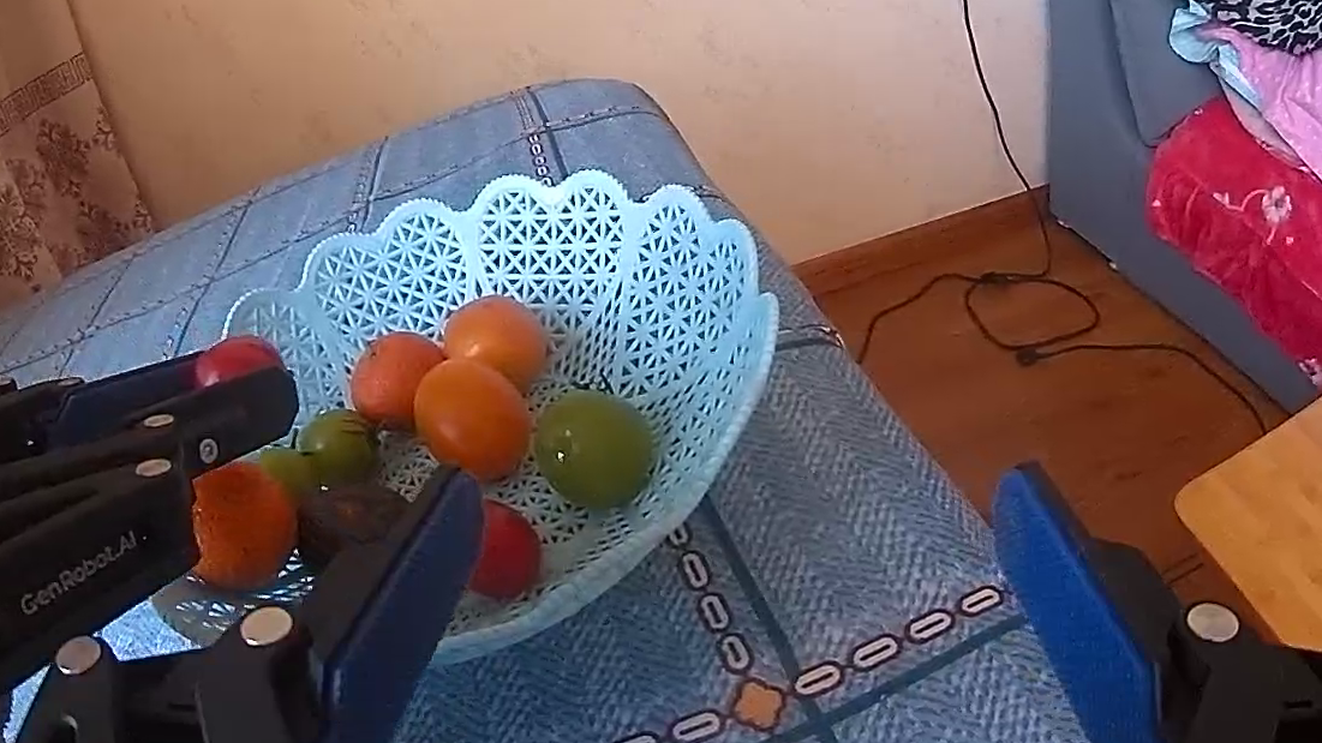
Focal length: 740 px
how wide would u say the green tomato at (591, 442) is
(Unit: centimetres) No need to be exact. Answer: 4cm
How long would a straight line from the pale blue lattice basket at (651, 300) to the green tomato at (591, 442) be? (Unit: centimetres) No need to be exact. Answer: 7cm
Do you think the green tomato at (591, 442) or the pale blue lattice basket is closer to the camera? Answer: The green tomato
